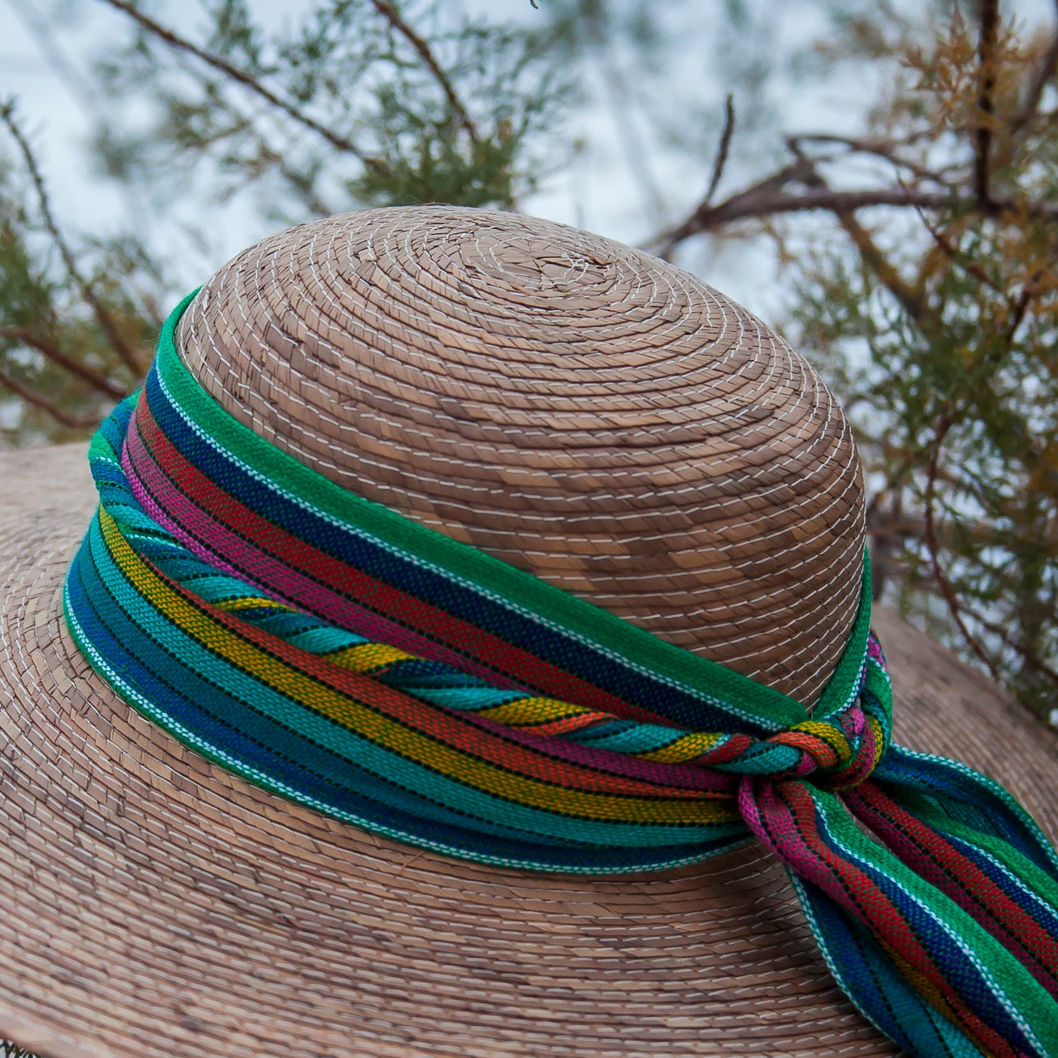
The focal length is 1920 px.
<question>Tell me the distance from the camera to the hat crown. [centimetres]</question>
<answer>48.3</answer>
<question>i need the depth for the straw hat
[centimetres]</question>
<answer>47.9</answer>
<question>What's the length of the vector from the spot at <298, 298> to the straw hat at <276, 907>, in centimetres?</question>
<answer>16.3</answer>
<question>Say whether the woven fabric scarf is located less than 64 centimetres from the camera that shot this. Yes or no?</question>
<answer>yes</answer>
